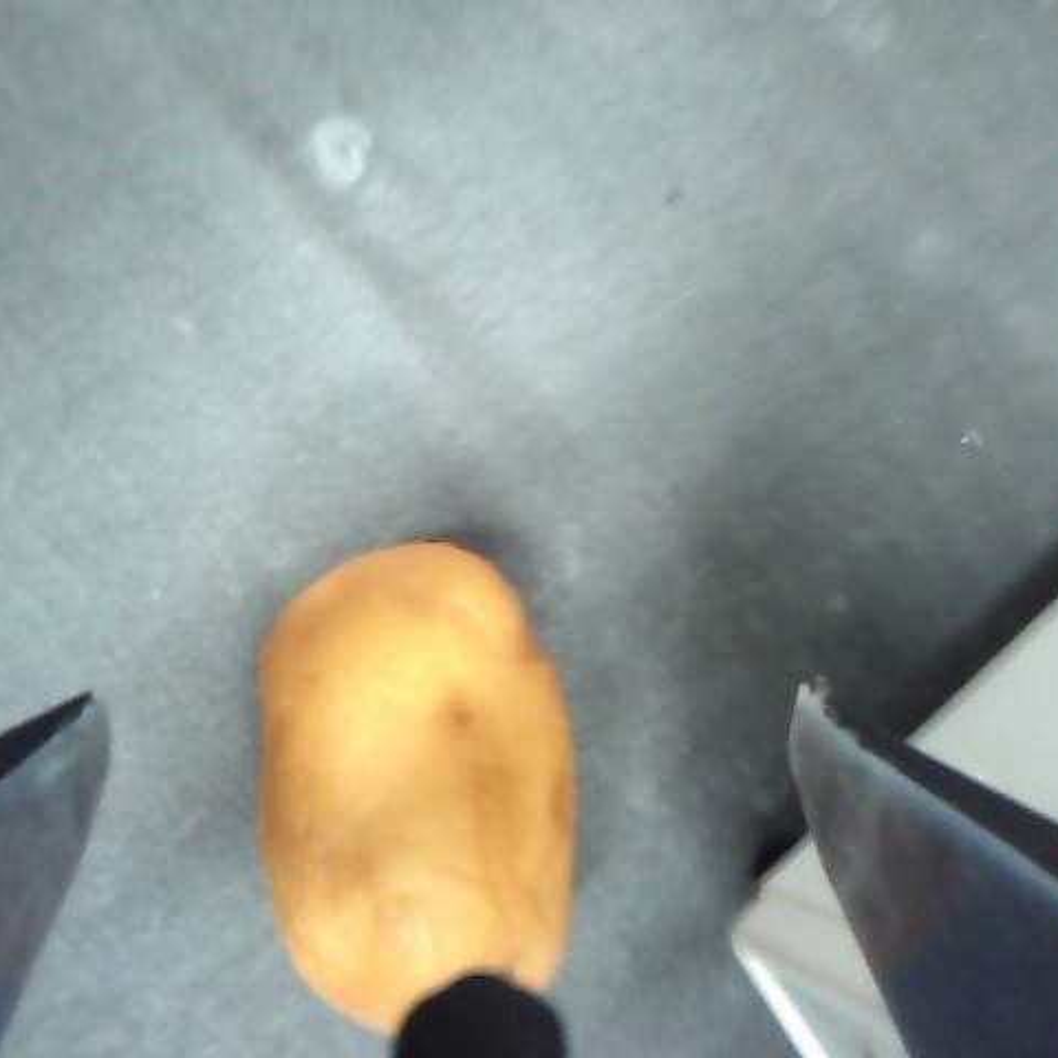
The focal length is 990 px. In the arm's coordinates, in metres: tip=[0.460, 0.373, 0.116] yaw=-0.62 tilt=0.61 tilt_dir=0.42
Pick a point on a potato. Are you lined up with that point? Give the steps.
Potato: at (417, 805)
Where the gripper would land if it went straight down: (390, 707)
Gap right in the image: about 0.004 m
Gap up in the image: about -0.016 m
Image right, in the arm's axes = (cos(yaw), sin(yaw)) = (cos(-0.62), sin(-0.62)) = (0.814, -0.581)
Image up, in the arm's axes = (-sin(yaw), cos(yaw)) = (0.581, 0.814)
Move = gap right * image right + gap up * image up = 0.004 * (0.814, -0.581) + (-0.016) * (0.581, 0.814) = (-0.006, -0.015) m
Target = tip + move = (0.460, 0.373) + (-0.006, -0.015) = (0.454, 0.358) m
Length of the move = sqrt((-0.006)^2 + (-0.015)^2) = 0.016 m
Lined up (within 0.02 m)? 0.016 < 0.02, so yes
